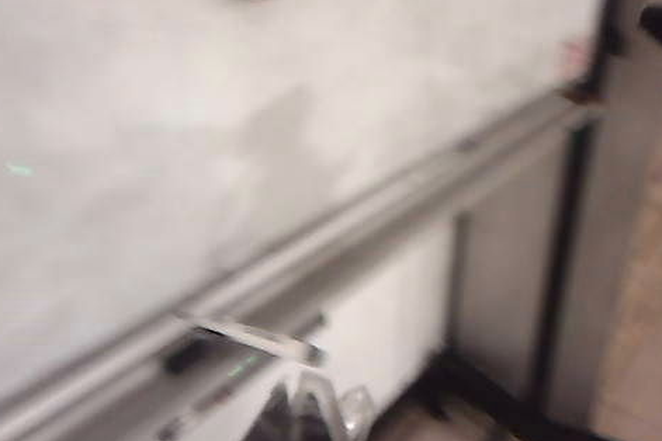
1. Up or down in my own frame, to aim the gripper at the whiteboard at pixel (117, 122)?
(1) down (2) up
1
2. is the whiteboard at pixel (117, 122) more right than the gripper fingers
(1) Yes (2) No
2
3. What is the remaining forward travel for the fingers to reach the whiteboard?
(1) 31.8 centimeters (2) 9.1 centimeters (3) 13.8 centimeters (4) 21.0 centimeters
1
